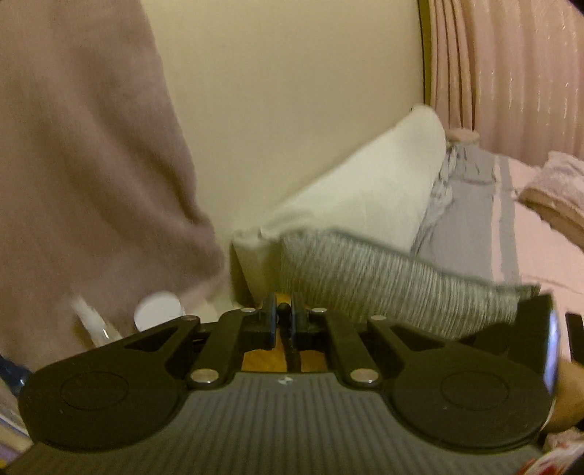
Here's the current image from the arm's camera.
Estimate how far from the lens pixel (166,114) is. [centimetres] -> The depth is 25.1 cm.
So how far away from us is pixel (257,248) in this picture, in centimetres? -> Looks like 42.6 cm.
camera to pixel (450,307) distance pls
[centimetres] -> The camera is 28.4 cm from pixel (450,307).
